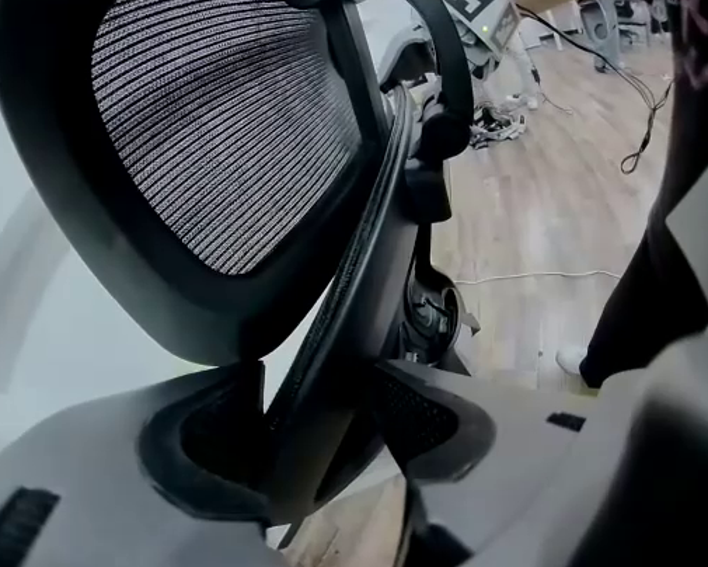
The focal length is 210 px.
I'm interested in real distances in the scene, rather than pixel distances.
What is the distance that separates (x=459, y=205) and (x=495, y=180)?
0.321 meters

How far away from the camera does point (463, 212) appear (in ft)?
4.017

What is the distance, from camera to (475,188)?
4.094 feet

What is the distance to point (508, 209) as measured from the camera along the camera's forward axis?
3.508 feet

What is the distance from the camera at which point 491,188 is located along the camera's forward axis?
3.901ft

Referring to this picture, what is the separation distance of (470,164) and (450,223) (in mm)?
594

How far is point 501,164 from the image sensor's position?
47.99 inches

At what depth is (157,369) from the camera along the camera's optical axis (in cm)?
52.1

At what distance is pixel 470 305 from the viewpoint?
0.969m

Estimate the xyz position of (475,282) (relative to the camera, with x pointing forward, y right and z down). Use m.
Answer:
(1.001, 0.600, 0.008)

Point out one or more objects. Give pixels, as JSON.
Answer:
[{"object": "mesh backrest", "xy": [219, 105]}]

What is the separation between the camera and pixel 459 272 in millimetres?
1069

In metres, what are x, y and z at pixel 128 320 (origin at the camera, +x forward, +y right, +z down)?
(0.454, -0.707, 0.150)
